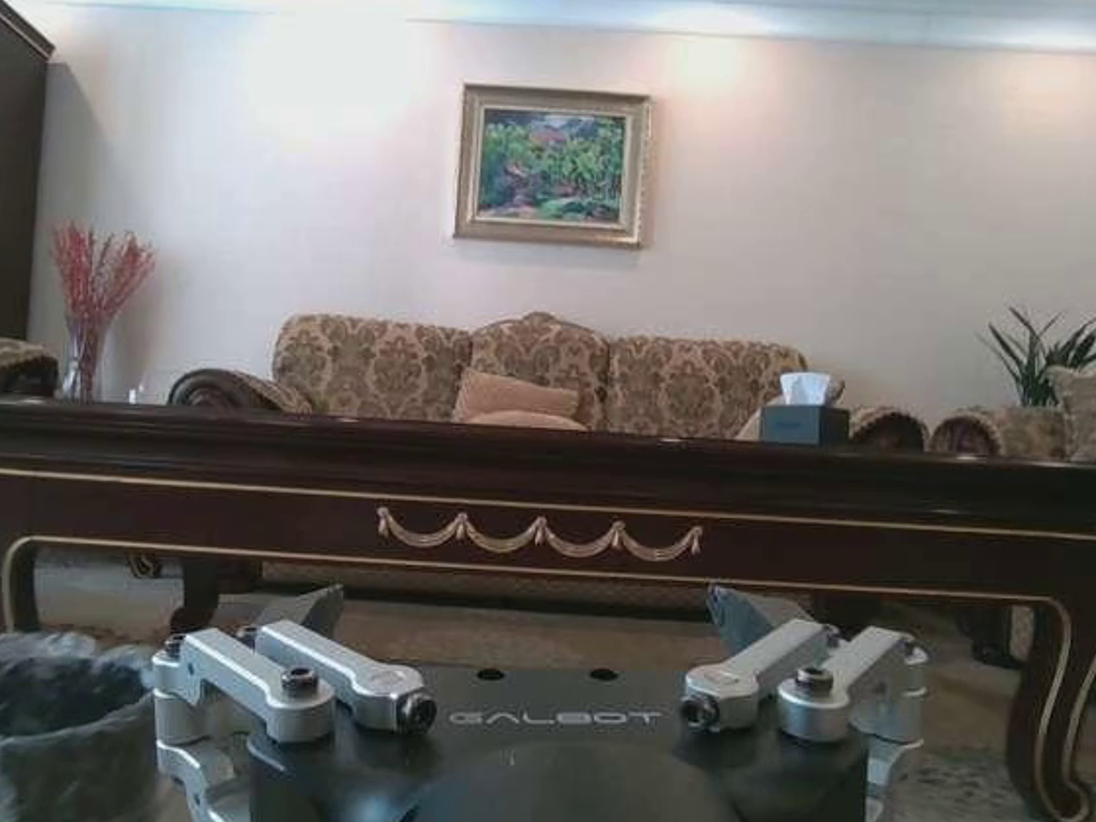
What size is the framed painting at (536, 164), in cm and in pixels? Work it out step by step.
Physical size ≈ 79.6 cm
Edge pixels: (460, 160), (646, 172)
Apparent size = √((646 - 460)² + (172 - 160)²) = 186 px
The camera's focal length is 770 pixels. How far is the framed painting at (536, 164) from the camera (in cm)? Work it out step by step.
Depth = focal length · physical size / apparent size = 770 · 79.6 / 186 = 329.5 cm
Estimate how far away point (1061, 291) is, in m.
3.235
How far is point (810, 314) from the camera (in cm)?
324.9
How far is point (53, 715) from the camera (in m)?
0.709
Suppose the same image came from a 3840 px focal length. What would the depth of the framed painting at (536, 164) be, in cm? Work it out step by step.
Depth = focal length · physical size / apparent size = 3840 · 79.6 / 186 = 1643.4 cm
